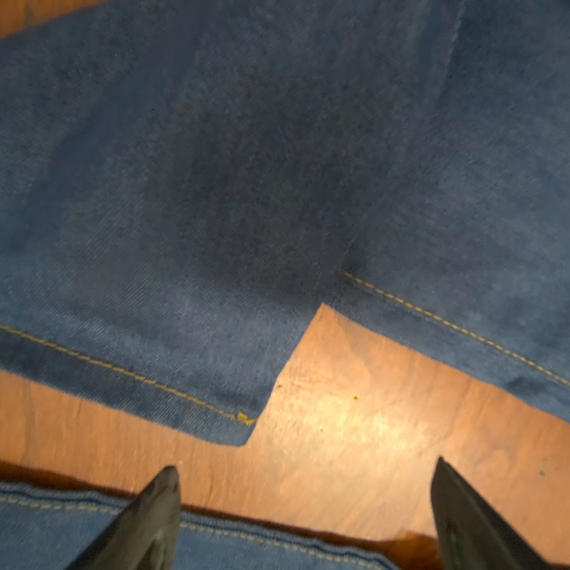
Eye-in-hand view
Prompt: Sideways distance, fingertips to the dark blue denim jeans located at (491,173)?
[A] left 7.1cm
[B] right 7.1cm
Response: [B]

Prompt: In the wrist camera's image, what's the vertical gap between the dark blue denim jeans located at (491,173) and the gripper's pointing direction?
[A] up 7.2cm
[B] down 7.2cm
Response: [A]

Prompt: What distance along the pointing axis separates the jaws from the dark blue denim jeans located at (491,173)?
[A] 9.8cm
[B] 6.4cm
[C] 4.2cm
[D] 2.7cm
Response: [B]

